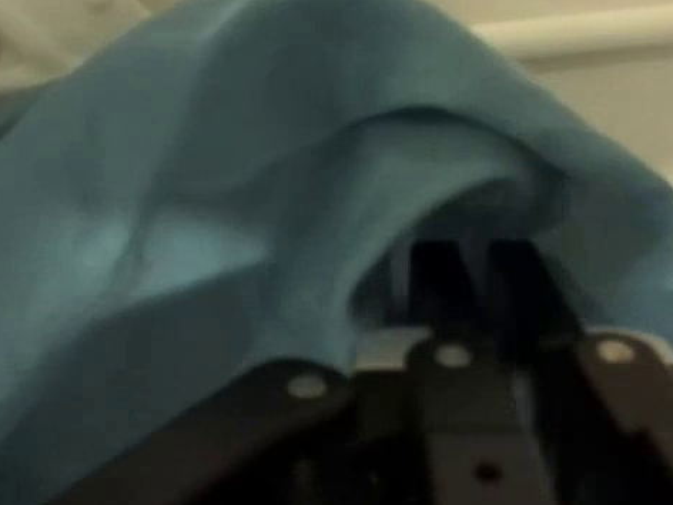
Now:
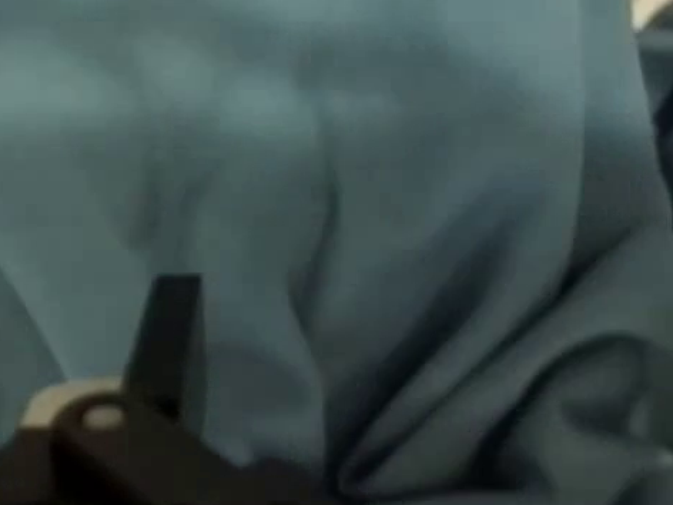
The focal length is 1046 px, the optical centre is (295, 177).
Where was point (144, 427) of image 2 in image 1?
on the gripper
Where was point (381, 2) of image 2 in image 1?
out of view
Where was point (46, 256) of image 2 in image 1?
out of view
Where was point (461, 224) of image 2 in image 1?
out of view
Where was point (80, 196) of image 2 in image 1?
out of view
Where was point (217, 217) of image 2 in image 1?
out of view
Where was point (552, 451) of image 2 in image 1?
out of view
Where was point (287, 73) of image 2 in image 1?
out of view
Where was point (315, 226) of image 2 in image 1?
out of view
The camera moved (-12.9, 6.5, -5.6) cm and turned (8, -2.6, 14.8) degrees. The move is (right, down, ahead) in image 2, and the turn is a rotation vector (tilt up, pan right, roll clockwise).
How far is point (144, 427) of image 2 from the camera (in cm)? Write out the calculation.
Same point in image 1: it moves with the camera, so can't triangulate
Depth: about 11.4 cm
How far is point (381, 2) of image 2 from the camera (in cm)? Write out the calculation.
Same point in image 1: out of view, so can't triangulate
Depth: about 19.2 cm
